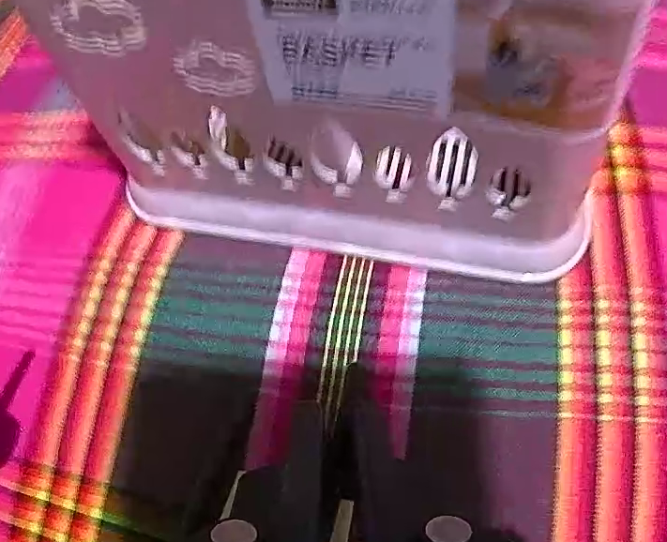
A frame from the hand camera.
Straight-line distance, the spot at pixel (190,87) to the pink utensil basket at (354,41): 43 mm.
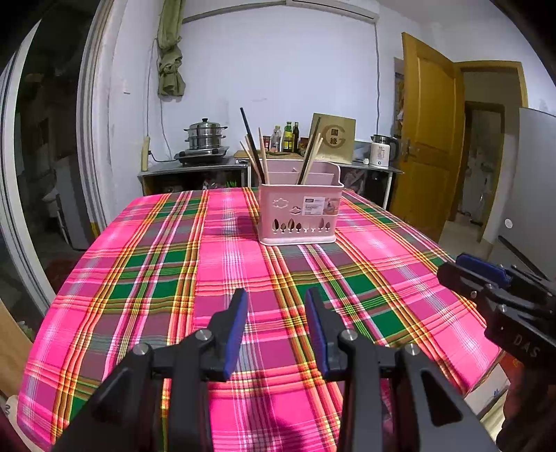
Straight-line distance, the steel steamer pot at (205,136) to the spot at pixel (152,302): 1310 mm.
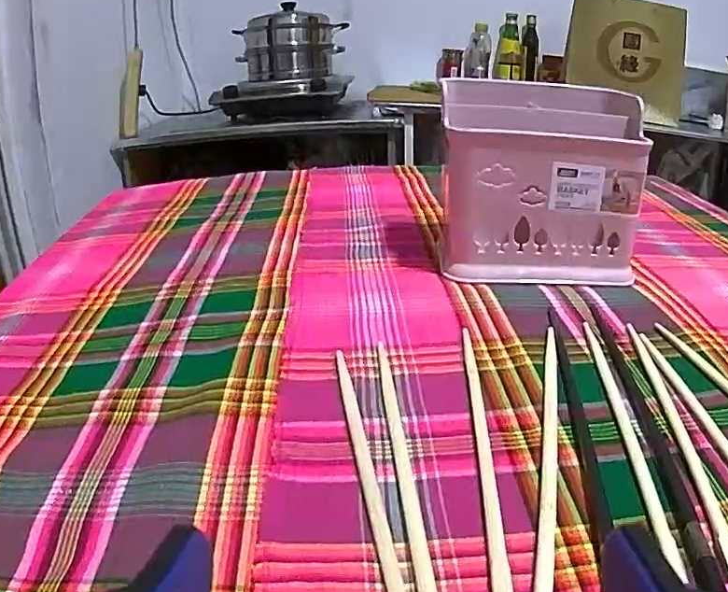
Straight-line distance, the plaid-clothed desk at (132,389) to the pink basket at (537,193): 284 mm.
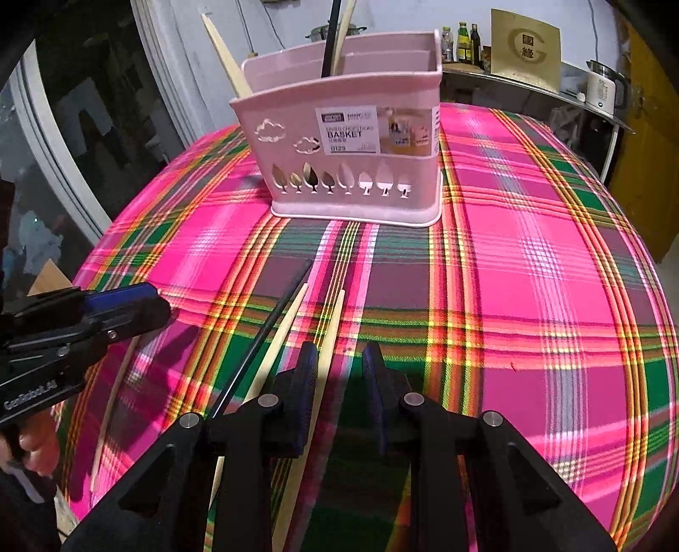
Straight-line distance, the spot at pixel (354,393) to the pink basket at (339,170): 141 mm.
